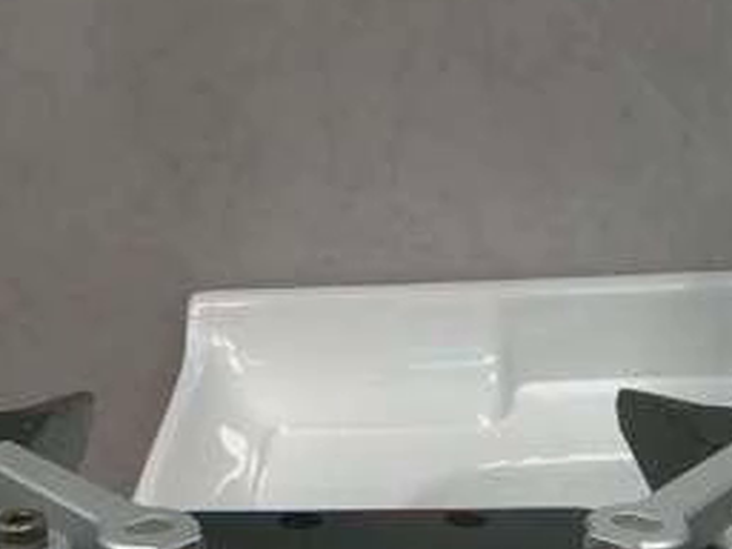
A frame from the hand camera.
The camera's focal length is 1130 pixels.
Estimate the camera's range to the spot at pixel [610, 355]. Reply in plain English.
Measured from the camera, the spot at pixel [610, 355] is 77.6cm away.
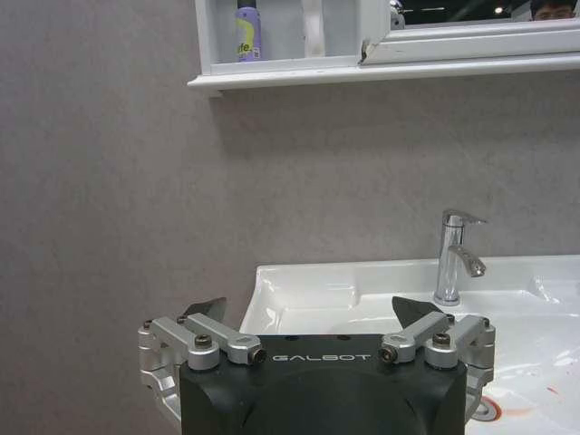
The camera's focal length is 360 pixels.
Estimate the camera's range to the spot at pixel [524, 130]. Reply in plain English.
Measured from the camera, the spot at pixel [524, 130] is 70.2cm away.
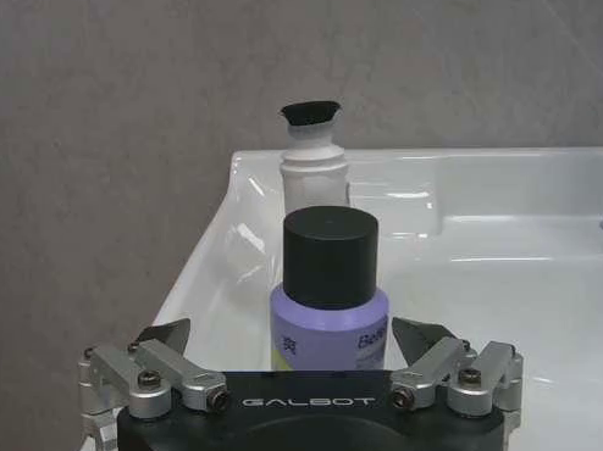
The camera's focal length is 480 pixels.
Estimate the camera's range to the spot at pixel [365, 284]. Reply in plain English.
Measured from the camera, the spot at pixel [365, 284] is 16.4cm away.
